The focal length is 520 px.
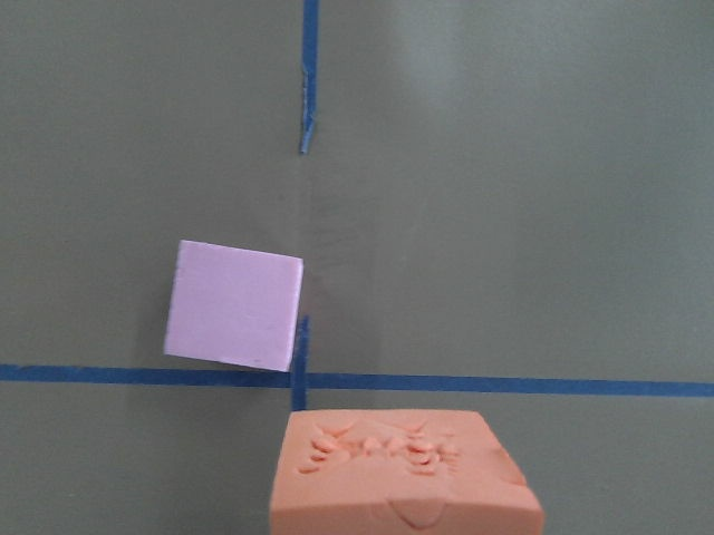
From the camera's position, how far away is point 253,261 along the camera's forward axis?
0.269 metres

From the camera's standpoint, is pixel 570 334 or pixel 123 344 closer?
pixel 123 344

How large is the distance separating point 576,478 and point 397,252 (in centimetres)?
19.0

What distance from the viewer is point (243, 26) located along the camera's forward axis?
0.334 metres

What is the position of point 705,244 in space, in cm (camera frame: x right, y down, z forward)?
(24.3, -1.8, 36.0)

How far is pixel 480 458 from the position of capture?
0.514 feet

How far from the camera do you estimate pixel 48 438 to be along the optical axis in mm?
309

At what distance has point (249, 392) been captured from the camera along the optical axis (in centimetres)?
32.2

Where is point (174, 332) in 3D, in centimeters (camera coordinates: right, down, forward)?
(-9.3, 3.2, 26.3)

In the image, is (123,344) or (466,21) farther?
(466,21)

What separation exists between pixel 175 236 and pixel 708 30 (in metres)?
0.396

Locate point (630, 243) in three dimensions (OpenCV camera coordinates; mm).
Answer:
(187, -18, 354)

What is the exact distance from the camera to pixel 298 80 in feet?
1.102

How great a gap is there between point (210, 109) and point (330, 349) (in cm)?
17.1

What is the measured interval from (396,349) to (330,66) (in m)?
0.189

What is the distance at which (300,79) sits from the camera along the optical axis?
336 millimetres

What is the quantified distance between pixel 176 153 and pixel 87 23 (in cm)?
9.9

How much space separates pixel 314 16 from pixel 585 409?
31.6 cm

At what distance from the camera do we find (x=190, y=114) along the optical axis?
0.328 m

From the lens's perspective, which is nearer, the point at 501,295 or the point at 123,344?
the point at 123,344

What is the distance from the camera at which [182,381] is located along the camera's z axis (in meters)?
0.319
